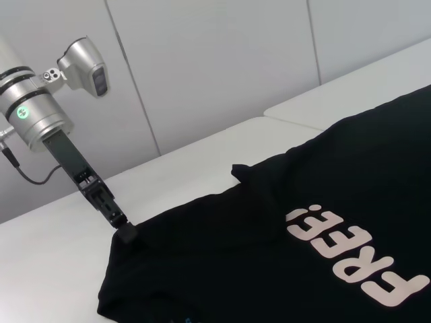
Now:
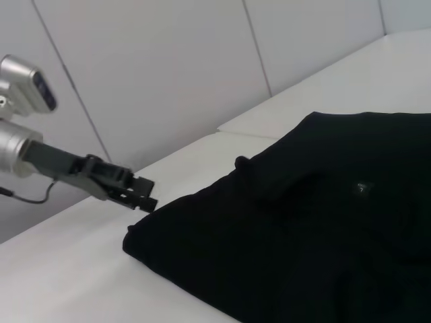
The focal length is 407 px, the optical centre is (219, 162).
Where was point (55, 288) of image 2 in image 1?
[96, 255]
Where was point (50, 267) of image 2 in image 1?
[91, 234]
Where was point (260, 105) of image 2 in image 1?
[308, 93]
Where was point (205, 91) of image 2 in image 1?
[253, 73]
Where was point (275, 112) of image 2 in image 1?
[324, 102]
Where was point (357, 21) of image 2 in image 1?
[421, 13]
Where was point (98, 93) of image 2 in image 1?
[149, 67]
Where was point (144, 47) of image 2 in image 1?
[198, 24]
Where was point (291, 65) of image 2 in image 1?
[345, 54]
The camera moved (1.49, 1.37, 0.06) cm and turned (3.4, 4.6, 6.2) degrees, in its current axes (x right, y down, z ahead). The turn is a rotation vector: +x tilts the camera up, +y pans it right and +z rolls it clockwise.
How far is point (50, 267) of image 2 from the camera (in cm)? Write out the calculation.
Match in image 1: (91, 234)
Lens distortion: small
With the camera's turn undone = (91, 234) rotated by (-3.4, -4.6, -6.2) degrees = (62, 277)
Disparity in x = 62 − 50 = 12 px
Pixels from centre = 62 − 219 = -157 px
Depth = (focal length × move right − pixels from centre × move ahead) / disparity = (407 × 1.49 − (-157) × 0.06) / 12 = (606.43 − (-9.42)) / 12 = 615.85 / 12 = 51.3 cm
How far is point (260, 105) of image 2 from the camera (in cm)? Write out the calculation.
Match in image 1: (308, 93)
Lens distortion: small
With the camera's turn undone = (308, 93) rotated by (-3.4, -4.6, -6.2) degrees = (267, 111)
Disparity in x = 267 − 260 = 7 px, too small to triangulate
Depth ≈ 90.2 cm
